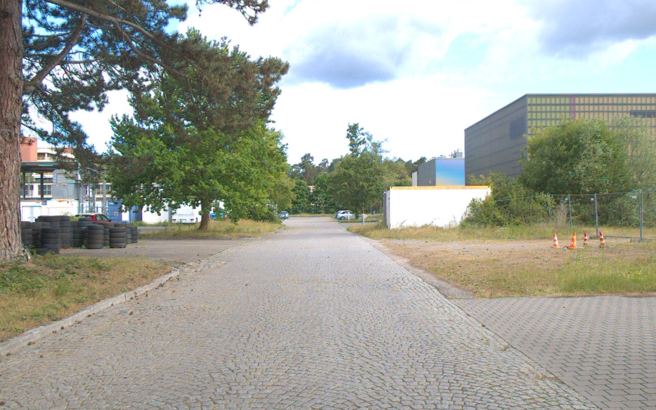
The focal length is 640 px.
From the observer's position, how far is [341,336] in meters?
7.71

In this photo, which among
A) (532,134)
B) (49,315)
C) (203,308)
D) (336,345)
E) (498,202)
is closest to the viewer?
(336,345)

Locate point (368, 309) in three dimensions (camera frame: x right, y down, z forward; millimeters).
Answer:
(637, 1552, 9887)

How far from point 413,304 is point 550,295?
2.57 meters

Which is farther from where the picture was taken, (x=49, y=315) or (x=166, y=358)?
(x=49, y=315)

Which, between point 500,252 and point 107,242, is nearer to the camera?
point 500,252

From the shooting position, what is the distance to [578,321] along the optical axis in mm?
8600

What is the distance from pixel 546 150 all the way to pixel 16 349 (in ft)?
116

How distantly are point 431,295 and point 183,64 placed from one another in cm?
1001

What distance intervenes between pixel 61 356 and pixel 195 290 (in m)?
5.73

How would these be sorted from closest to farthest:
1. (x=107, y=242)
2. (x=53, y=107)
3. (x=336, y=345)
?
(x=336, y=345) → (x=53, y=107) → (x=107, y=242)

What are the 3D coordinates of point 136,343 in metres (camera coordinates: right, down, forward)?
(-2.31, 1.60, 7.72)

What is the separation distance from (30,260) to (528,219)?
2948cm

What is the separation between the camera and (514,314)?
9.39 metres

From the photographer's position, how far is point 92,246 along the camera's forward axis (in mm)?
25970

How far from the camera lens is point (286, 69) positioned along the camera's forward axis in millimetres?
18264

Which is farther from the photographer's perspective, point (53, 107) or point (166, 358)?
point (53, 107)

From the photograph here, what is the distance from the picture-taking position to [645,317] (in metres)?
8.68

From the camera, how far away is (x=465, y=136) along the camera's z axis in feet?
246

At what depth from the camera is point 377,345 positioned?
7.21m

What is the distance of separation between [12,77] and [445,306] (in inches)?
379

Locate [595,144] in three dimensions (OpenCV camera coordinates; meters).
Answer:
(15.44, -3.33, 36.41)

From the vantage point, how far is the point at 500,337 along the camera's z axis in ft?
25.6
